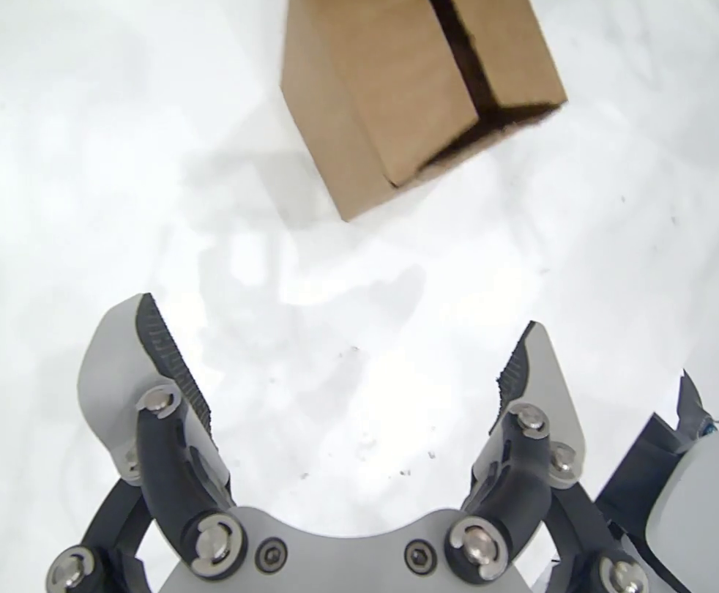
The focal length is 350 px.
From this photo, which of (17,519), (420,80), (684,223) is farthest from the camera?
(684,223)

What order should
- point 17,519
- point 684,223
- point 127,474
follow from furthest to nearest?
point 684,223, point 17,519, point 127,474

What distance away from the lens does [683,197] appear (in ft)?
0.878

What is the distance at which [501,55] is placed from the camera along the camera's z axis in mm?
124

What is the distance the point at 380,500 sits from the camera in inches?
8.52

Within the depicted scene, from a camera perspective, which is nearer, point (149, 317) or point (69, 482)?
point (149, 317)

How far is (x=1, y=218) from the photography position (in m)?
0.157

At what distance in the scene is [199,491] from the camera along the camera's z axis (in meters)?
0.063

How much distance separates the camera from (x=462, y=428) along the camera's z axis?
0.752 ft

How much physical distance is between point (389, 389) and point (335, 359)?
0.131 feet

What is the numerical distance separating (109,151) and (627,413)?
0.385 meters

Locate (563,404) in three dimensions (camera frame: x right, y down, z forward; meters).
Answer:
(0.053, 0.028, 0.090)

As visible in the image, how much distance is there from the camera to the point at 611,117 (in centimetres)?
24.5

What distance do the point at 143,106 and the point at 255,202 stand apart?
72 mm

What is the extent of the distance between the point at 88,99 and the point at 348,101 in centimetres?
14.1

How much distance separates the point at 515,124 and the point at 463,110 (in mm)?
24

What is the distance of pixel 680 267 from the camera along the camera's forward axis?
0.272m

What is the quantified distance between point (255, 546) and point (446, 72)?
142mm

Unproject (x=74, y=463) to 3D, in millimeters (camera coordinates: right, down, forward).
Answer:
(-153, 89, 170)

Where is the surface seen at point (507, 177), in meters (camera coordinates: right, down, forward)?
(0.094, -0.075, 0.226)

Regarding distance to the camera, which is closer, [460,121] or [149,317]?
[149,317]

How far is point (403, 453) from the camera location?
8.62 inches
